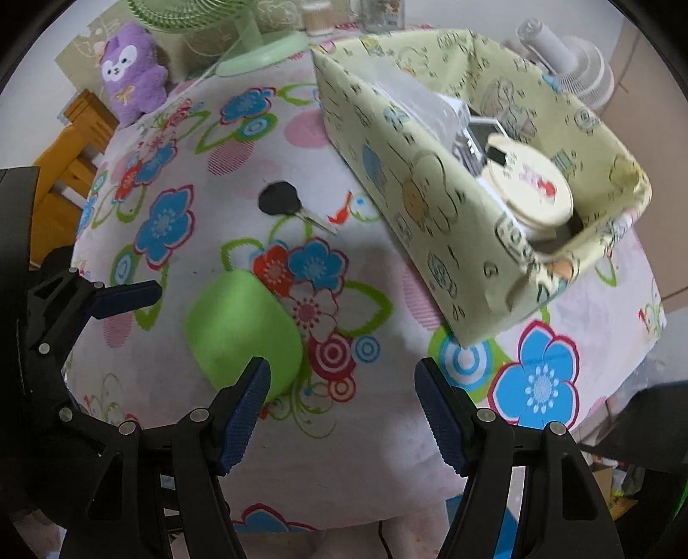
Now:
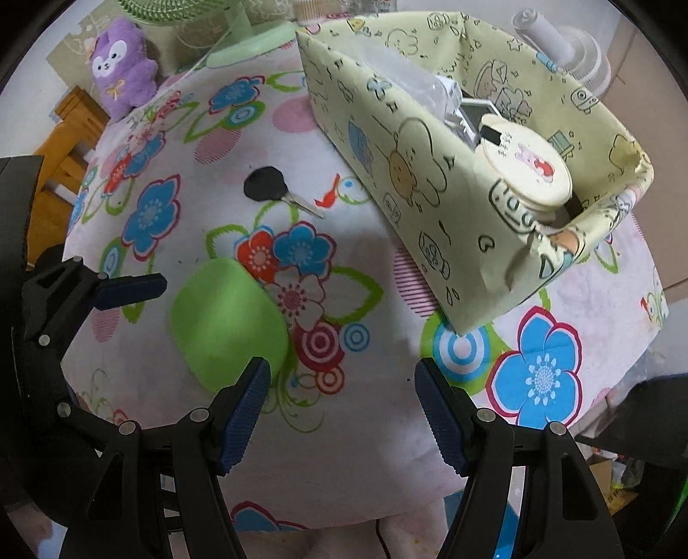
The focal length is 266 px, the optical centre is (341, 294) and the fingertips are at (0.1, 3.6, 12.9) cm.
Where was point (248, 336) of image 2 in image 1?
[262, 346]
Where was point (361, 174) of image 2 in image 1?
[373, 193]
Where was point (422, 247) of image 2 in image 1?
[431, 266]
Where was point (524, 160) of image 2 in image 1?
[528, 180]
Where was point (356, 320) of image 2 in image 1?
[367, 333]
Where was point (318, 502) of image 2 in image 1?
[326, 504]
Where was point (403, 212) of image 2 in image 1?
[414, 233]
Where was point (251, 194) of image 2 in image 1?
[266, 208]
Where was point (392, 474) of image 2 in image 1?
[397, 477]
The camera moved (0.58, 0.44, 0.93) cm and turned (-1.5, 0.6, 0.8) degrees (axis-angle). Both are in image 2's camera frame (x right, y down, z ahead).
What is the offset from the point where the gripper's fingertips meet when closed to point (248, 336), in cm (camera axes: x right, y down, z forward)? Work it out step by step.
In image 1: (262, 346)
Lens distortion: too large to triangulate
Depth by eye ~ 15.0 cm
Right of the camera ~ -5.6 cm
Down from the camera ~ 2.5 cm
From the fingertips = (right, down, depth) - fingertips = (-5.6, 2.5, 15.0) - (0.1, 3.6, 12.9) = (-5.7, -1.1, 2.1) cm
Between the fingers? no
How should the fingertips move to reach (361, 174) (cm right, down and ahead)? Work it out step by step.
In image 1: (373, 193)
Lens distortion: too large to triangulate
Depth by eye ~ 15.6 cm
Right of the camera ~ 1.3 cm
Down from the camera ~ -7.6 cm
From the fingertips = (right, down, depth) - fingertips = (1.3, -7.6, 15.6) - (0.1, 3.6, 12.9) = (1.2, -11.2, 2.7) cm
Between the fingers? no
